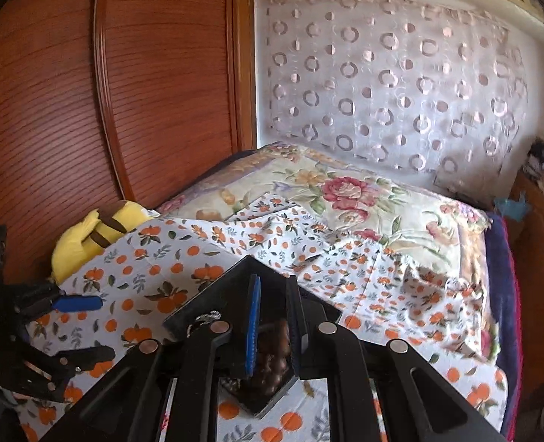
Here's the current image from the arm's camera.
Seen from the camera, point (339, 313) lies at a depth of 202 mm.
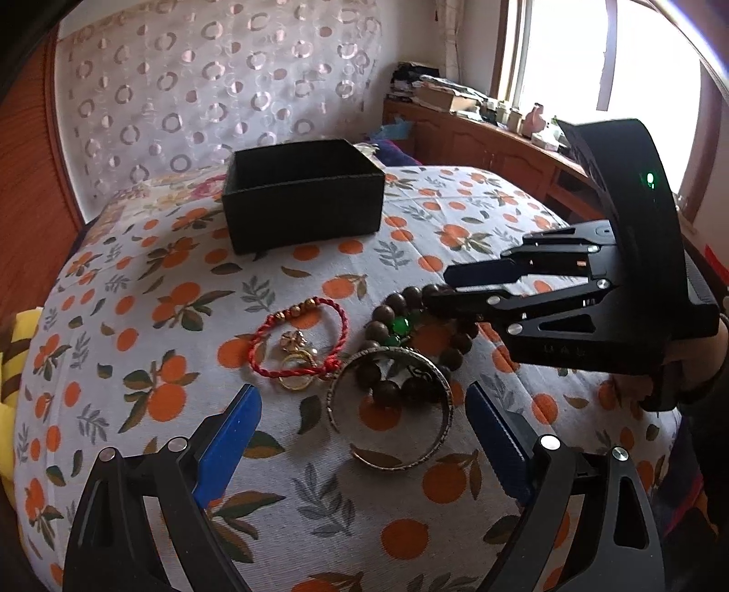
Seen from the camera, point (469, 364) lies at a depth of 157 mm.
